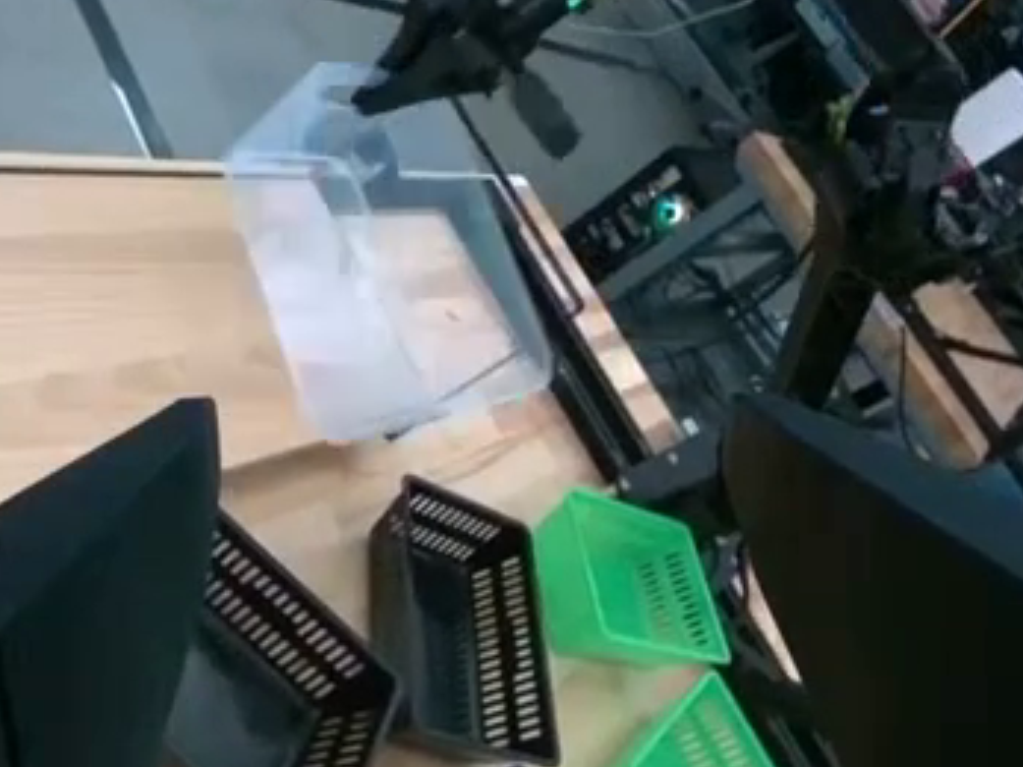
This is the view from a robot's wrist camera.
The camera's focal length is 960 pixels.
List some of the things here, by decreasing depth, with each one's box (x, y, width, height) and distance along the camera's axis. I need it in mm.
black metal frame: [448, 97, 136, 222]; 1010 mm
green plastic basket: [534, 490, 197, 177]; 776 mm
black plastic basket: [369, 478, 191, 289]; 662 mm

